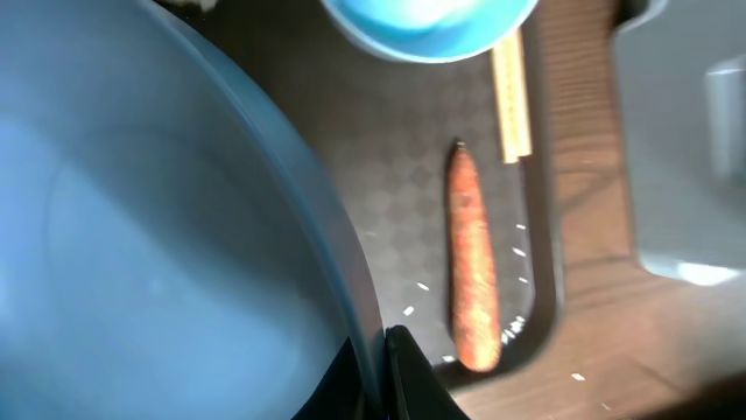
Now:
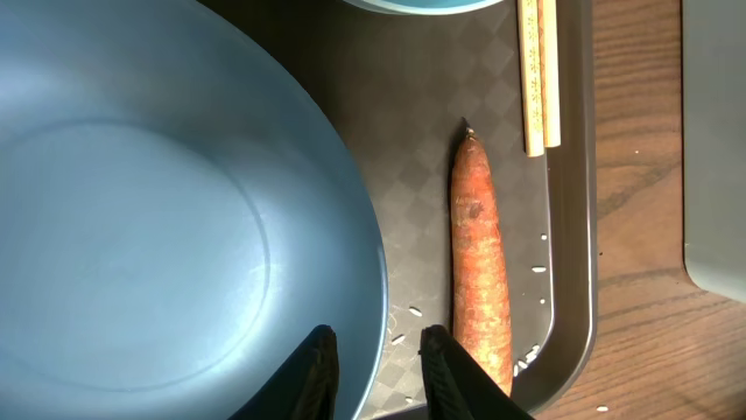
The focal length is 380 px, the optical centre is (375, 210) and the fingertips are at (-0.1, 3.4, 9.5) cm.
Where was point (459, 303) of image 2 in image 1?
[456, 274]
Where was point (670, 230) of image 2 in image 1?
[620, 224]
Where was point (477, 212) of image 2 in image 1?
[467, 202]
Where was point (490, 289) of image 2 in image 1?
[479, 261]
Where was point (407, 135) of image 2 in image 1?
[414, 148]
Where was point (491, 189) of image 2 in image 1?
[478, 185]
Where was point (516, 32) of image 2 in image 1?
[491, 75]
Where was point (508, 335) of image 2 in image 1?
[496, 300]
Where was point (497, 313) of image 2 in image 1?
[486, 280]
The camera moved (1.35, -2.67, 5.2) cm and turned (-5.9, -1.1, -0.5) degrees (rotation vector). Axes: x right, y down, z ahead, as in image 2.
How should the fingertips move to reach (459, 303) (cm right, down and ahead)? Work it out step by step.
Match in image 1: (456, 274)
Lens distortion: small
With the camera's turn undone = (456, 274) rotated by (5.9, 1.1, 0.5) degrees = (462, 235)
Disparity in y = 235 - 303 = -68 px
Pixels from centre = 235 - 210 = 25 px
Depth = (focal length * move down - pixels from centre * move ahead) / disparity = (380 * (-2.67) - 25 * 5.2) / (-68) = (-1014.6 - 130) / (-68) = -1144.6 / (-68) = 16.8 cm
Right of the camera = (x - centre x) * depth / focal length = (459 - 375) * 16.8 / 380 = 3.7 cm
Down from the camera = (y - centre y) * depth / focal length = (303 - 210) * 16.8 / 380 = 4.1 cm
Offset = (right, down, depth) - fingertips = (3.7, 4.1, 16.8) - (-0.1, 3.4, 9.5) = (3.8, 0.7, 7.3) cm
Is that point where the fingertips would close? no
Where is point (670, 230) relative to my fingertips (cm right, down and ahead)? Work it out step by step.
Match in image 1: (620, 224)
Lens distortion: small
With the camera's turn undone = (620, 224) rotated by (5.9, 1.1, 0.5) degrees = (631, 187)
Disparity in y = 187 - 230 = -43 px
Pixels from centre = 187 - 210 = -23 px
Depth = (focal length * move down - pixels from centre * move ahead) / disparity = (380 * (-2.67) - (-23) * 5.2) / (-43) = (-1014.6 - (-119.6)) / (-43) = -895 / (-43) = 20.8 cm
Right of the camera: about 16.4 cm
Down from the camera: about 1.1 cm
Offset = (right, down, depth) - fingertips = (16.4, 1.1, 20.8) - (-0.1, 3.4, 9.5) = (16.5, -2.3, 11.3) cm
Is that point where the fingertips would close? no
